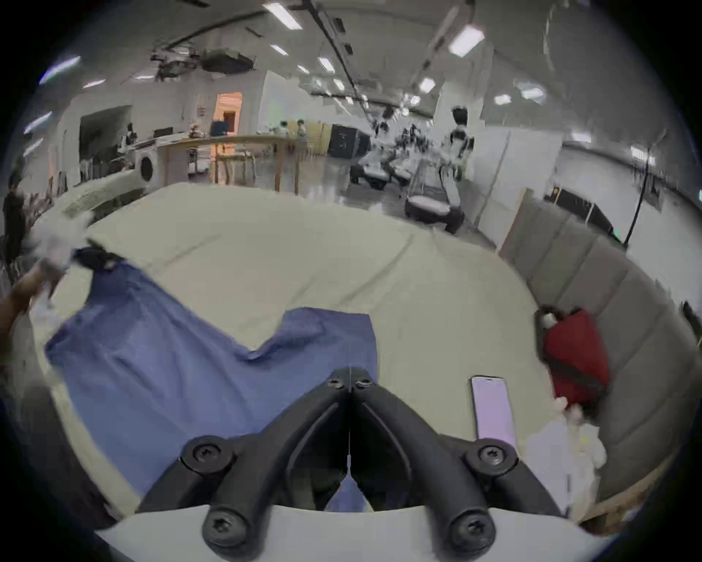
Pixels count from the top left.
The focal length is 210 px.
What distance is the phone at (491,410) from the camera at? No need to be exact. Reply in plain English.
Estimated at 244 millimetres.
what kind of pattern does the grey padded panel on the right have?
it's divided into padded sections by straight seams.
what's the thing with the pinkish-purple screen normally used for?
it's normally used for calls, messages and apps.
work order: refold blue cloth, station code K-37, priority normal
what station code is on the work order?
the station code is K-37.
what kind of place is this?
a large indoor lab or workshop
